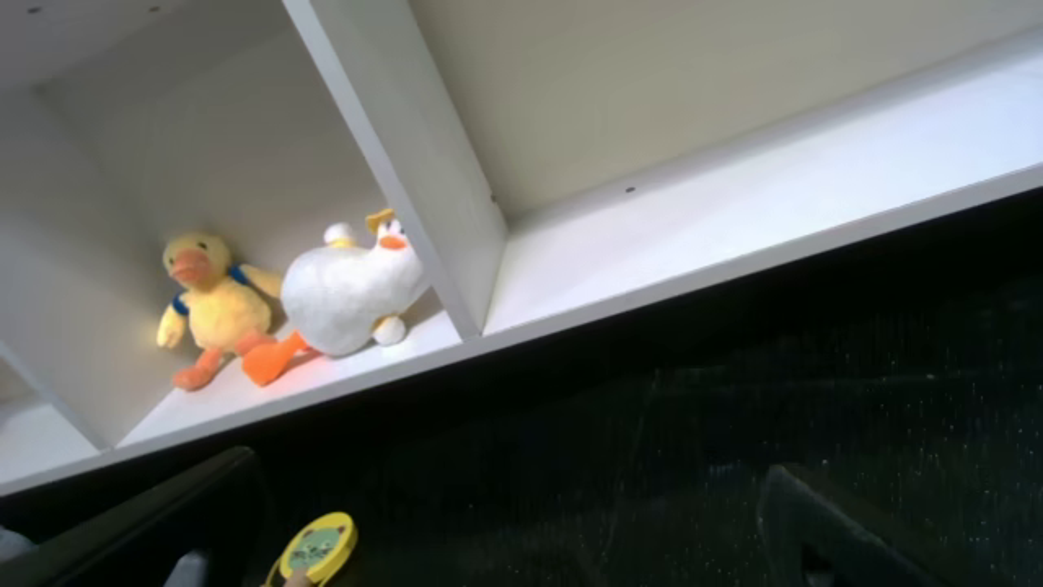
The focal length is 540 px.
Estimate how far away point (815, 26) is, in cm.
41.1
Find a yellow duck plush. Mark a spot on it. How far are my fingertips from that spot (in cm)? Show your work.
Where the fingertips would meet: at (520, 462), depth ~ 9.9 cm
Yellow duck plush: at (219, 304), depth ~ 45.6 cm
Forward = object depth - fingertip depth = 45.6 - 9.9 = 35.7 cm
Right of the fingertips ~ -25.8 cm
Down from the fingertips ~ -2.6 cm
Distance = sqrt(forward**2 + right**2 + down**2) = sqrt(35.7**2 + (-25.8)**2 + (-2.6)**2) = 44.1 cm
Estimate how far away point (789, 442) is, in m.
0.29
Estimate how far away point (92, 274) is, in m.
0.43
